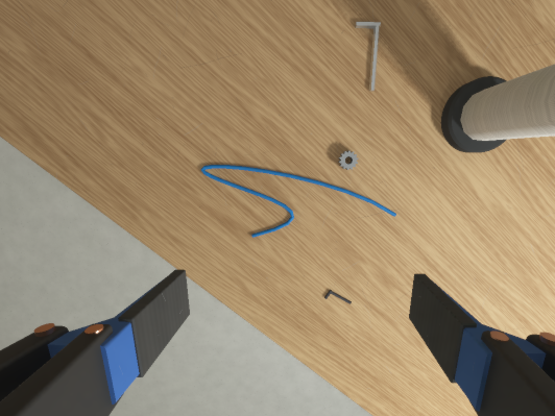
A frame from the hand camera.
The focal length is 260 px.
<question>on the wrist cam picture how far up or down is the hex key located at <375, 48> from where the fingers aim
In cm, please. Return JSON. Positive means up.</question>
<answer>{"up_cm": 19.6}</answer>
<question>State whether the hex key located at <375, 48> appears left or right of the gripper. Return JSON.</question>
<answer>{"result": "right"}</answer>
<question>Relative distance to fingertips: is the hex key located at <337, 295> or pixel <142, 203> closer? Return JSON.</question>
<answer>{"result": "hex key located at <337, 295>"}</answer>
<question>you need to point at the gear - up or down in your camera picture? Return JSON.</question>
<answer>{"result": "up"}</answer>
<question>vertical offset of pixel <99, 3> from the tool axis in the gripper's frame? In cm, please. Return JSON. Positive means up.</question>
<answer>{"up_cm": 24.5}</answer>
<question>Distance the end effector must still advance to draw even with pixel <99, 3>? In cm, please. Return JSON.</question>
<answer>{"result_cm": 25.0}</answer>
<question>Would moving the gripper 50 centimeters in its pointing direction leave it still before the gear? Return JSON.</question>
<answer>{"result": false}</answer>
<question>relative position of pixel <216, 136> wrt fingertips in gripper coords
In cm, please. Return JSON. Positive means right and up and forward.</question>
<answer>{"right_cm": -11.7, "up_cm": 9.5, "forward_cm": 25.3}</answer>
